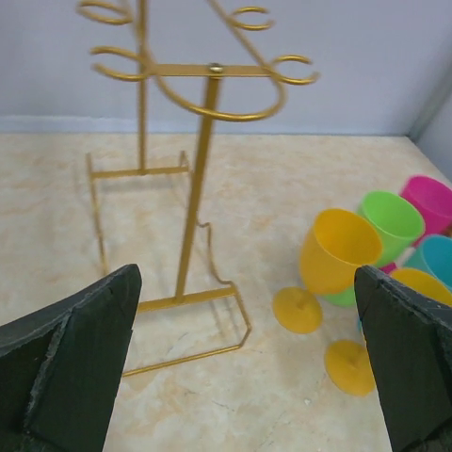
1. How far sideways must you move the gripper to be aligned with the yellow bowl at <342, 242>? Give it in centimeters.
Estimate: 11.5 cm right.
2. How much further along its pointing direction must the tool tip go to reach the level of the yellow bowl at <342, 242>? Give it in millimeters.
Something like 195 mm.
